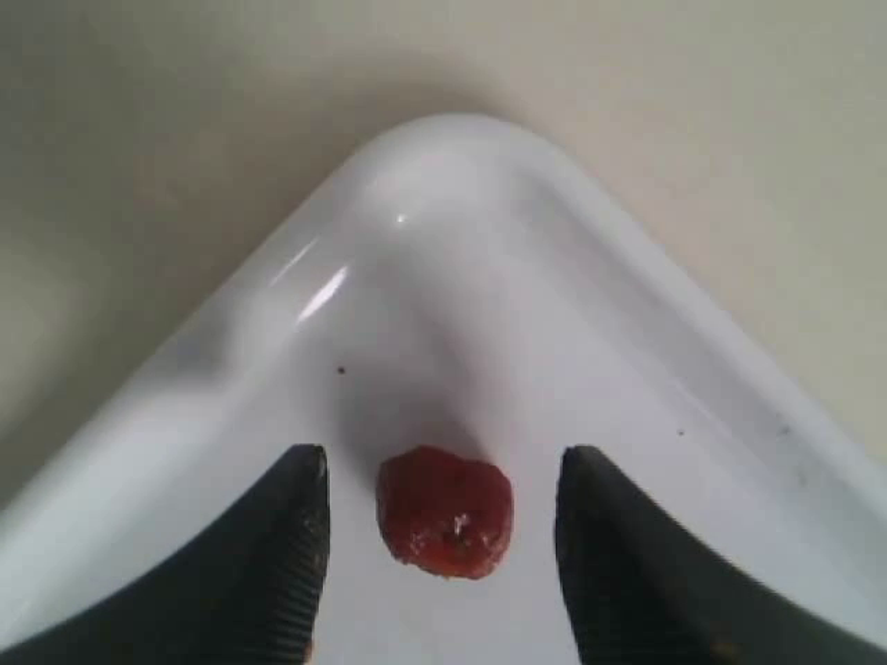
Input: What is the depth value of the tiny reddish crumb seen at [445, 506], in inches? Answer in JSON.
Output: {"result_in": 5.0}
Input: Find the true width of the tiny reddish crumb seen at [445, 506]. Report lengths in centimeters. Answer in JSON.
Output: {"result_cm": 2.7}
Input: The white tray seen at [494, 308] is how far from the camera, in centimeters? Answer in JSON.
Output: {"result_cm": 14.2}
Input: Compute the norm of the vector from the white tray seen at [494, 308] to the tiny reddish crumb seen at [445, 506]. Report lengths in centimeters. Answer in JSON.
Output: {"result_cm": 4.1}
